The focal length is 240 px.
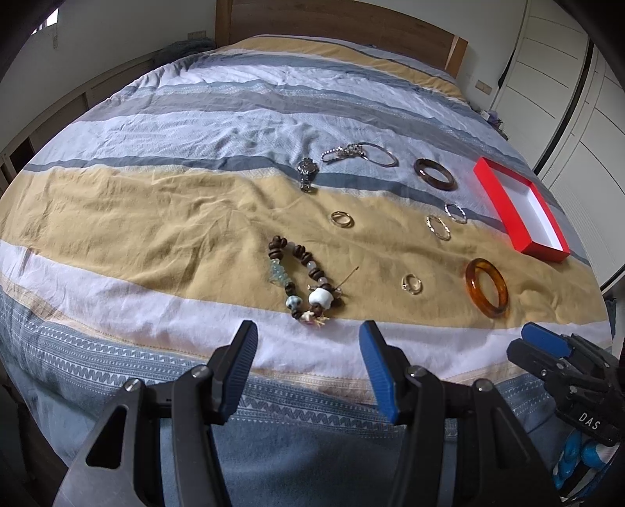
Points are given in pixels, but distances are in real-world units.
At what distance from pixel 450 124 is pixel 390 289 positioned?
0.69 meters

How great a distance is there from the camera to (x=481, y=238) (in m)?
0.27

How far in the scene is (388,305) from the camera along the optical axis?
192 mm

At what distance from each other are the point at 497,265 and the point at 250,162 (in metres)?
0.35

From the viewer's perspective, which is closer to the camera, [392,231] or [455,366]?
[455,366]

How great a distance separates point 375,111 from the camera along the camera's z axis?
1.530ft

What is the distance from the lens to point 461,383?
15.1cm

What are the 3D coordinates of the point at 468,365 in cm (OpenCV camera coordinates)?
(14.2, 9.2, 16.5)

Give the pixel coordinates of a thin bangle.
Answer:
[361, 152]

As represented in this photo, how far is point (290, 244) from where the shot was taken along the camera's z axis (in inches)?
8.39

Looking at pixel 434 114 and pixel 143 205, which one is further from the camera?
pixel 434 114

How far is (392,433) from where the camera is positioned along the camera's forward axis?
0.13 m

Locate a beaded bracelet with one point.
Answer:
(302,279)

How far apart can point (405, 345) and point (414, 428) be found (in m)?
0.13

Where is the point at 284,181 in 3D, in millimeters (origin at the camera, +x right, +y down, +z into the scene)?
(-28, -92, 261)

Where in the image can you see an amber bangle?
(486,286)

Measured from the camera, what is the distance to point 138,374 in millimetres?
116

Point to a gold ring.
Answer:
(341, 218)

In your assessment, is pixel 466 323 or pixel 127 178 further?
pixel 127 178

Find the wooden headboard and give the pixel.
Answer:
(335, 23)

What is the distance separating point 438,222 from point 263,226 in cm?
21.1

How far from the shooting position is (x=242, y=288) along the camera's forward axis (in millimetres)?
186

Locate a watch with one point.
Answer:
(307, 171)
